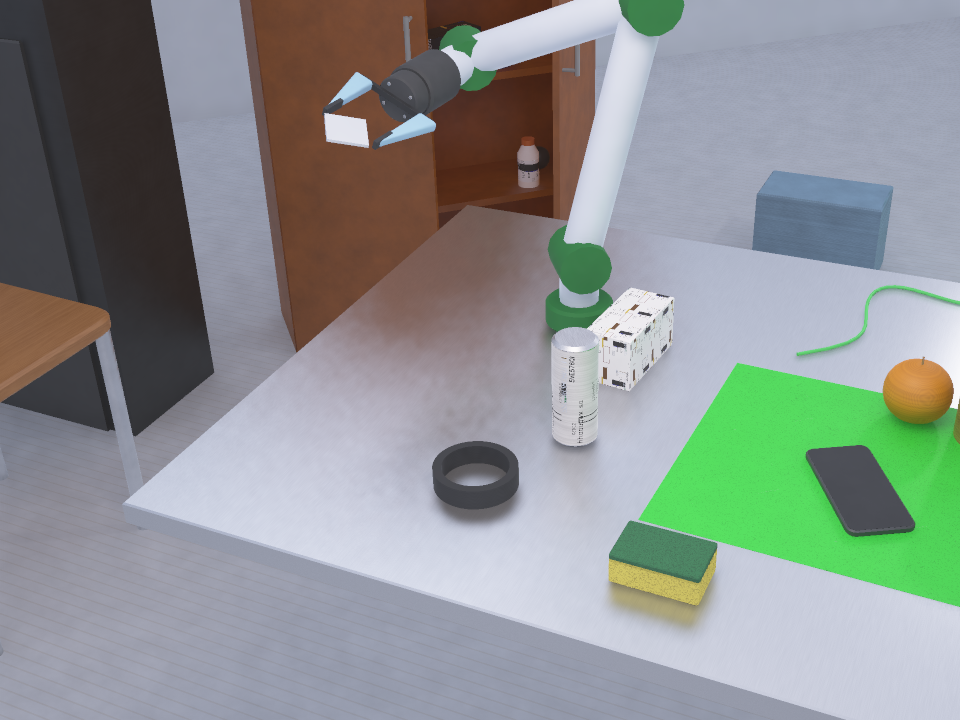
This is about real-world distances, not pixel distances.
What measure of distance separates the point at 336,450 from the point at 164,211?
1315mm

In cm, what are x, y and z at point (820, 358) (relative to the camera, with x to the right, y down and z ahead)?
(43.5, -0.2, 159.1)

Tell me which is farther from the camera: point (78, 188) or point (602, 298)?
point (78, 188)

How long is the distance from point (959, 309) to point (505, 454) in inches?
27.92

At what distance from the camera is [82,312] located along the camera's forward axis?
7.133 feet

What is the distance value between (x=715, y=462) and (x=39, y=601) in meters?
1.365

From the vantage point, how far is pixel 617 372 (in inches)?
60.46

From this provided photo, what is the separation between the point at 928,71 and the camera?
453.7 cm

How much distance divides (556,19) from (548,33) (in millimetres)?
21

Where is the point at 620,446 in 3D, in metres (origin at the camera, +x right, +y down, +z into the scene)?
(0.162, 0.100, 1.440)

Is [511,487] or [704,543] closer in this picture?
[704,543]

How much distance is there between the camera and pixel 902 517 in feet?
4.248

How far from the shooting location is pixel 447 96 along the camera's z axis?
63.63 inches

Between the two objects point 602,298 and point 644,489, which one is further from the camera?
point 602,298

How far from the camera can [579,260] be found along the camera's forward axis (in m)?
1.609

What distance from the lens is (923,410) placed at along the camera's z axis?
1418 millimetres

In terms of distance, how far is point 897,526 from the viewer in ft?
4.208

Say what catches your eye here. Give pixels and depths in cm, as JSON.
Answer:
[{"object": "box", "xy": [633, 336], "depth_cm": 151.6}, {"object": "phone", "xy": [859, 491], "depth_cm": 133.6}]
